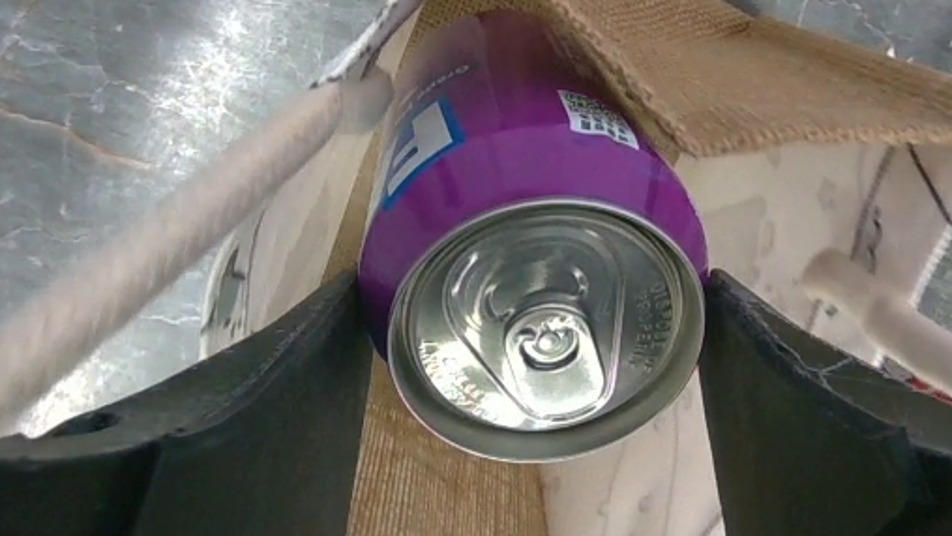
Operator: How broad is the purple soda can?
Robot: 5.8 cm
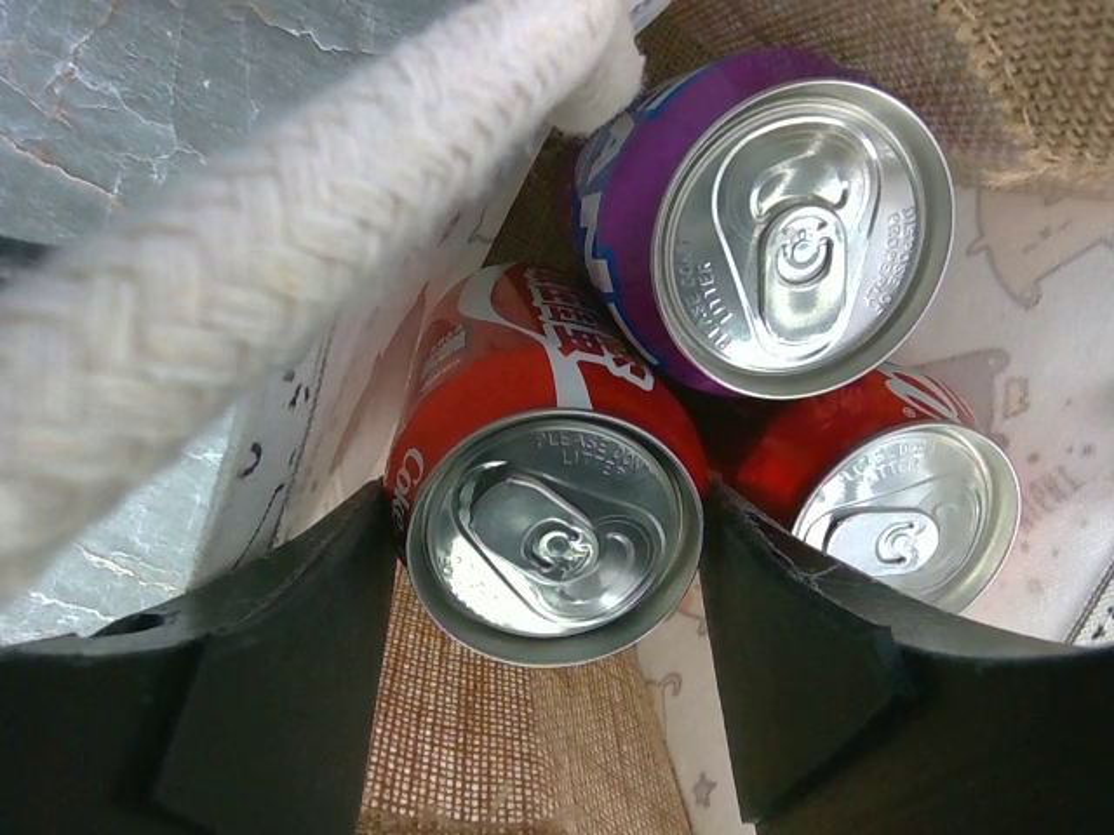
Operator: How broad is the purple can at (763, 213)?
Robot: 6.1 cm
